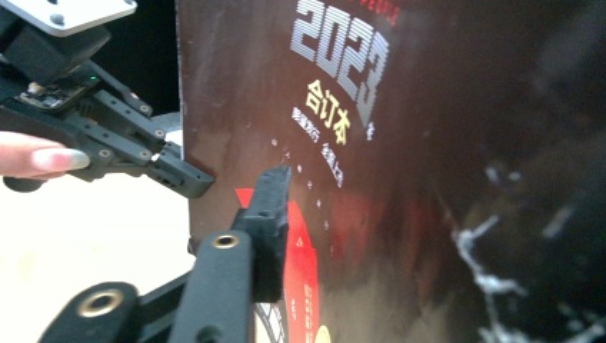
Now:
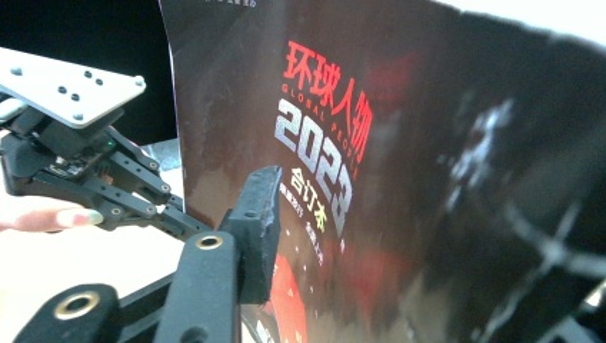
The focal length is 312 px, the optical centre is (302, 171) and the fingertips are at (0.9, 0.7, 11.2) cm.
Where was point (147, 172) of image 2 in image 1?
[138, 115]
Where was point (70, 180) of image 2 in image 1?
[48, 113]
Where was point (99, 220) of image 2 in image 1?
[84, 163]
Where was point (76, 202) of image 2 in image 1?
[56, 140]
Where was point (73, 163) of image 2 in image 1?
[50, 94]
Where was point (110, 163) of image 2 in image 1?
[94, 102]
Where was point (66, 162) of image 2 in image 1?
[41, 91]
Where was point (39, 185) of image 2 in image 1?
[8, 115]
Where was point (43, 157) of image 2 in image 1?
[11, 85]
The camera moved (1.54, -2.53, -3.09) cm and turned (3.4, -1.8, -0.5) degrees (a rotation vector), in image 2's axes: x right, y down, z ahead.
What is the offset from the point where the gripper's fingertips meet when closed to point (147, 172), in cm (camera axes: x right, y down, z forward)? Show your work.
Same point in image 1: (138, 115)
Lens distortion: small
With the camera's turn undone = (138, 115) rotated by (-3.4, 1.8, 0.5) degrees = (152, 133)
Parallax in y = 133 - 172 = -39 px
Pixels from centre = 133 - 171 = -38 px
Depth = (focal length * move down - pixels from centre * move ahead) / parallax = (312 * (-2.53) - (-38) * (-3.09)) / (-39) = (-789.36 - 117.42) / (-39) = -906.78 / (-39) = 23.3 cm
Right of the camera = (x - centre x) * depth / focal length = (147 - 302) * 23.3 / 312 = -11.6 cm
Down from the camera = (y - centre y) * depth / focal length = (172 - 171) * 23.3 / 312 = 0.1 cm
Offset = (right, down, depth) - fingertips = (-11.6, 0.1, 23.3) - (0.9, 0.7, 11.2) = (-12.5, -0.6, 12.1) cm
Between the fingers? no
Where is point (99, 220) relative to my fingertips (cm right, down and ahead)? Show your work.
Same point in image 1: (84, 163)
Lens distortion: small
With the camera's turn undone = (84, 163) rotated by (-3.4, 1.8, 0.5) degrees = (98, 180)
Parallax in y = 180 - 220 = -40 px
Pixels from centre = 180 - 171 = 9 px
Depth = (focal length * move down - pixels from centre * move ahead) / parallax = (312 * (-2.53) - 9 * (-3.09)) / (-40) = (-789.36 - (-27.81)) / (-40) = -761.55 / (-40) = 19.0 cm
Right of the camera: about -12.5 cm
Down from the camera: about 3.1 cm
Offset = (right, down, depth) - fingertips = (-12.5, 3.1, 19.0) - (0.9, 0.7, 11.2) = (-13.4, 2.4, 7.8) cm
Between the fingers? no
